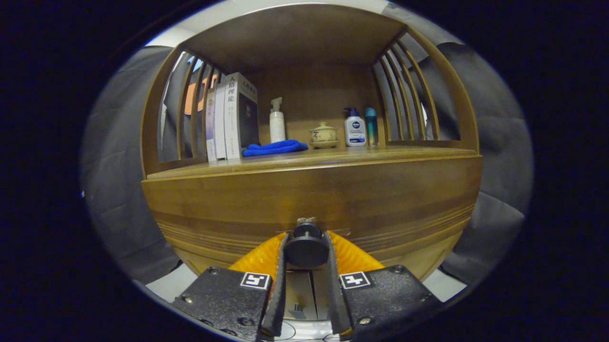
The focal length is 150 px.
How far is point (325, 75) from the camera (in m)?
0.42
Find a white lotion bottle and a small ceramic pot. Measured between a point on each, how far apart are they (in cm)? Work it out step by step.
White lotion bottle: at (276, 120), depth ≈ 41.2 cm
Small ceramic pot: at (322, 133), depth ≈ 39.1 cm
Difference across the image ≈ 14.1 cm
Depth difference = 41.2 − 39.1 = 2.1 cm
Distance = √(difference across the image² + depth difference²) = √(14.1² + 2.1²) = 14.3 cm
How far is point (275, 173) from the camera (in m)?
0.13
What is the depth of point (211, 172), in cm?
13.3
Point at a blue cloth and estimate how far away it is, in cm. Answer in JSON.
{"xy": [284, 146], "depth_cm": 34.2}
